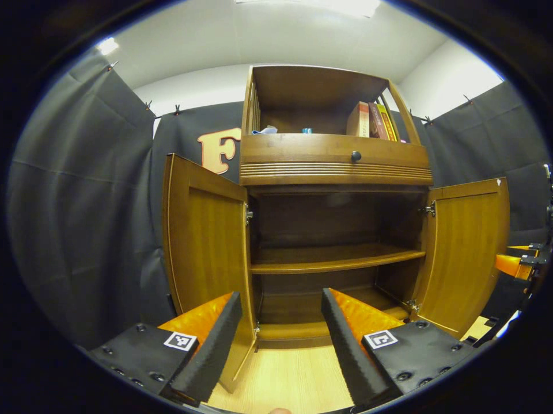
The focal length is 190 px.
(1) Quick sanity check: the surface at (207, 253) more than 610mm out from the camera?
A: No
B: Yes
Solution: A
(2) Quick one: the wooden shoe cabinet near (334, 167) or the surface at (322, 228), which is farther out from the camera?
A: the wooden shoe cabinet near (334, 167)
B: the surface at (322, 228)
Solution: B
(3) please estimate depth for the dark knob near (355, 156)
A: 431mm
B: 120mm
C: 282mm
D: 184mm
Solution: A
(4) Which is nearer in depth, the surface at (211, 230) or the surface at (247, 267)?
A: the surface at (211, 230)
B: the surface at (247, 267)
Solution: A
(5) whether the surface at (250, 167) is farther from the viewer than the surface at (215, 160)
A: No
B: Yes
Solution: A
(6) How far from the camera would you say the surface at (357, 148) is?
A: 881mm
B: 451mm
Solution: B
